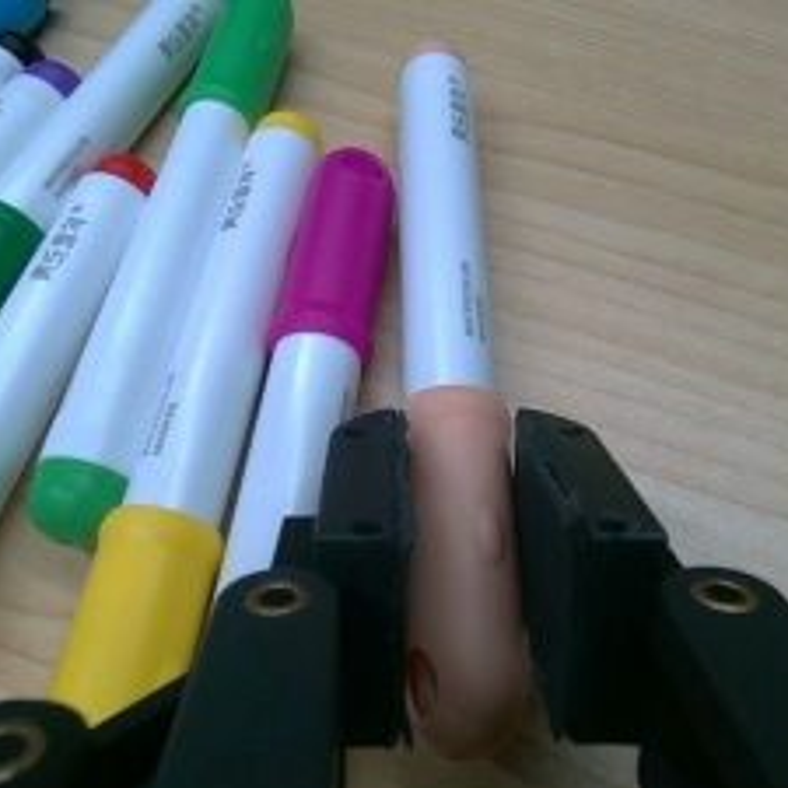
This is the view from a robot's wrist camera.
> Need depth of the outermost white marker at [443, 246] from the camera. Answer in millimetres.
116 millimetres
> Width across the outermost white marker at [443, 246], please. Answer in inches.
0.5 inches
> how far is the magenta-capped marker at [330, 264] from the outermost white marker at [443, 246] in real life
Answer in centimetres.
2.6 centimetres
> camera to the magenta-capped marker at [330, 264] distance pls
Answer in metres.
0.133 metres
